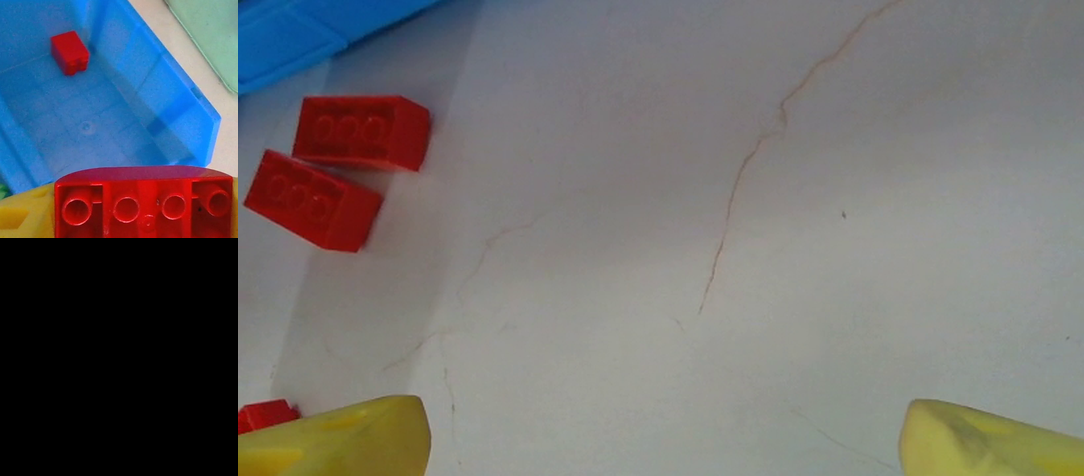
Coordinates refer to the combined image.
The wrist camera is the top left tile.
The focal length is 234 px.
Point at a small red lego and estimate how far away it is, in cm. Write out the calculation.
Position in the image: (70, 52)
Opposite edges: (59, 35), (81, 71)
Span in pixels = √((81 - 59)² + (71 - 35)²) = 42 px
Real span ≈ 5.0 cm
Distance = focal length × real span / span in pixels = 234 × 5.0 / 42 = 27.9 cm
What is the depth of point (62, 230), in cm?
7.5
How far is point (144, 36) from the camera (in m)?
0.22
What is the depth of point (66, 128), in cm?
26.8
